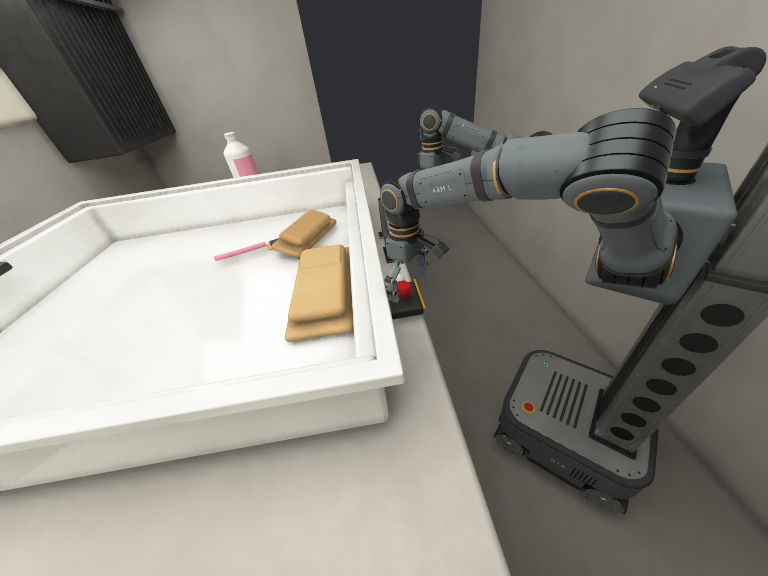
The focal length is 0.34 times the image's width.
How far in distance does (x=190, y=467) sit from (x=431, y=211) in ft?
9.582

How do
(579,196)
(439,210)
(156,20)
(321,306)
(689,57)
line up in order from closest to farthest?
(579,196) < (321,306) < (689,57) < (156,20) < (439,210)

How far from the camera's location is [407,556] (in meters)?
0.462

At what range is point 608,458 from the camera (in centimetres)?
94.0

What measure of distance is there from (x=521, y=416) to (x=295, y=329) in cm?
88.2

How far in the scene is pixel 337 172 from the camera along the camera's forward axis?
1.475 meters

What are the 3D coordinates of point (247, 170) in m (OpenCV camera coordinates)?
(-0.909, -0.782, 1.922)

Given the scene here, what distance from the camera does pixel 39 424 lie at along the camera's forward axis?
1.523 ft

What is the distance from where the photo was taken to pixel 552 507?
3.456 ft

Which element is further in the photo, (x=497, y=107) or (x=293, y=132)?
(x=293, y=132)

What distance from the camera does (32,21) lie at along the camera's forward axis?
142.0 centimetres

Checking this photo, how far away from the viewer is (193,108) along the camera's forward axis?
7.635 ft

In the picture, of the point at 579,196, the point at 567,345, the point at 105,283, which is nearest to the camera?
the point at 579,196

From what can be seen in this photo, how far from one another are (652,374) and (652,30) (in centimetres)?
121.5

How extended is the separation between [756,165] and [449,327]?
4.479 ft

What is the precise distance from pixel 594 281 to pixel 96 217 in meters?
2.133

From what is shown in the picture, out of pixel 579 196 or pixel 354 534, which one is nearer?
pixel 579 196

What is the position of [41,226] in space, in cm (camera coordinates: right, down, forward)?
(-147.7, -26.5, 124.6)

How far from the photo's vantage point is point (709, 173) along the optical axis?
59.7 cm

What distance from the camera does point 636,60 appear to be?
1110 millimetres

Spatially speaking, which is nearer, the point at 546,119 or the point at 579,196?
the point at 579,196

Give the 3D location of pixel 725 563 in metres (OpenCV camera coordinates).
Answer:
(1.064, 0.858, 0.900)

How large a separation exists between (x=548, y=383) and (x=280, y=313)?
1068mm
